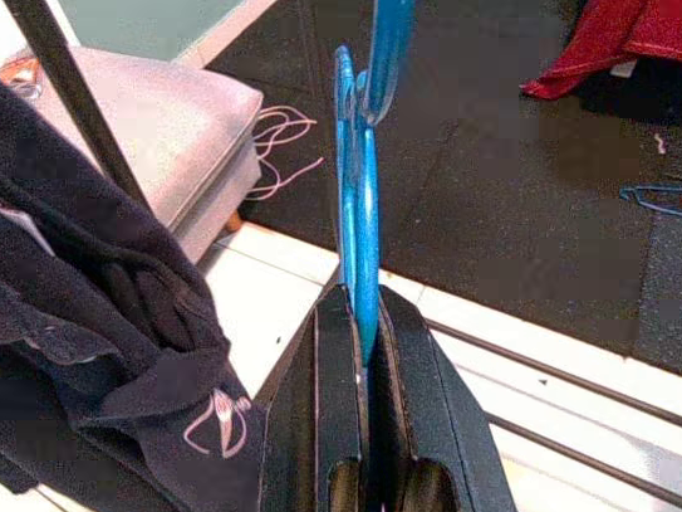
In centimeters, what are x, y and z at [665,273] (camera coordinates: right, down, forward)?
(62.1, 3.3, 100.8)

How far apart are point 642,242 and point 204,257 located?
0.902 m

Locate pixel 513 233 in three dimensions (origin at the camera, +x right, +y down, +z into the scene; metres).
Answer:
(0.359, -0.049, 1.084)

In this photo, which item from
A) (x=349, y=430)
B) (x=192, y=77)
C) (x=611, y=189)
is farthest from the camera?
(x=611, y=189)

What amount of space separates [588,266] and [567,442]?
0.360 meters

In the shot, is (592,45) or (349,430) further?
(592,45)

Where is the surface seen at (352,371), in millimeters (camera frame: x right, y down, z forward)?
(2, 17, 76)

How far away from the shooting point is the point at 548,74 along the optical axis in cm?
130.1

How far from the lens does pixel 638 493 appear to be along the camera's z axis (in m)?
0.793

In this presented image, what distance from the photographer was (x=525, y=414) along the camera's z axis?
86.1cm

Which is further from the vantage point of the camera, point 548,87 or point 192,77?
point 548,87

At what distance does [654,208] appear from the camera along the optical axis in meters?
1.102

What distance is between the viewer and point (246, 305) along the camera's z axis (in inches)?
39.60

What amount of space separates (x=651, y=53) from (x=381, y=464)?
1.258 metres

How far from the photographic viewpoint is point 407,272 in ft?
3.408

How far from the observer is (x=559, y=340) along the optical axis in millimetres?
941

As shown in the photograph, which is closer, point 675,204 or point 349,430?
point 349,430

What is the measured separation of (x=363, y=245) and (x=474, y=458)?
3.6 centimetres

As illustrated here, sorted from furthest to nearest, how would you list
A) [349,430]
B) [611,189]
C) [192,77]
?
[611,189], [192,77], [349,430]

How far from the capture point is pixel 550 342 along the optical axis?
93.8 cm

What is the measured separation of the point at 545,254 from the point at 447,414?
3.453 feet

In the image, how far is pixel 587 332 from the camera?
3.102 feet

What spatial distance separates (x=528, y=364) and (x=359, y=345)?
90.4 cm
